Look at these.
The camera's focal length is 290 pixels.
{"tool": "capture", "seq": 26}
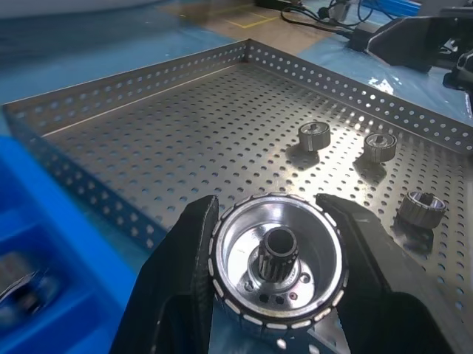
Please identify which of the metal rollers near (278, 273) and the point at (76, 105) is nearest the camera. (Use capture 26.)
the metal rollers near (278, 273)
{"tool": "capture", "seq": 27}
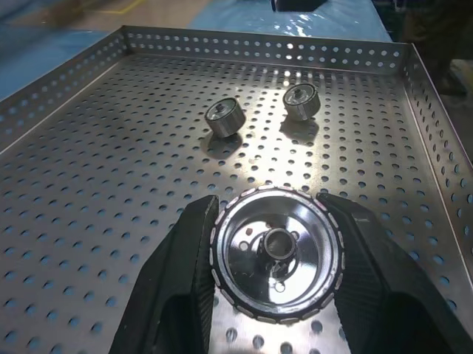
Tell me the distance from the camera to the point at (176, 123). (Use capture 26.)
33.1 centimetres
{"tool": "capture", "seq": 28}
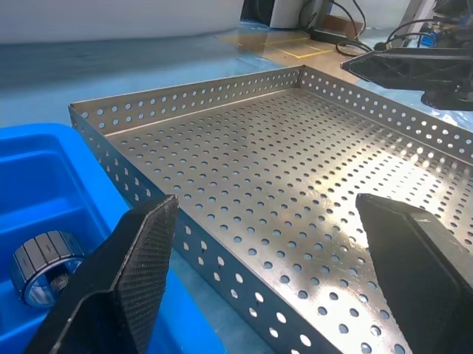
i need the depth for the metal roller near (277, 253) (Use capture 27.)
7.8 centimetres
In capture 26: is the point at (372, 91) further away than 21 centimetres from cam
yes
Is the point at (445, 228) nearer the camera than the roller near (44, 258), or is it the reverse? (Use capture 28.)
the point at (445, 228)
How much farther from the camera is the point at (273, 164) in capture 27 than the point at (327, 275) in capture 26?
17.7 centimetres
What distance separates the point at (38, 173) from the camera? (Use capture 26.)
16.6 centimetres
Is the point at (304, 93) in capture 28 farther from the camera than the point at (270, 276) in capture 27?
yes
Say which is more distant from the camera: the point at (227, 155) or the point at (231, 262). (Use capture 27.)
the point at (227, 155)
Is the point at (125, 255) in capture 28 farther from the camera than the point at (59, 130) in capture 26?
no
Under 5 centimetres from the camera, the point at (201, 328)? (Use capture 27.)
no
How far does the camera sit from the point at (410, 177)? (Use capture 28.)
32.8 centimetres
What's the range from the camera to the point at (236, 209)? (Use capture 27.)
8.6 centimetres
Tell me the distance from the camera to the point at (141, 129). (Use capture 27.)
29.5 centimetres
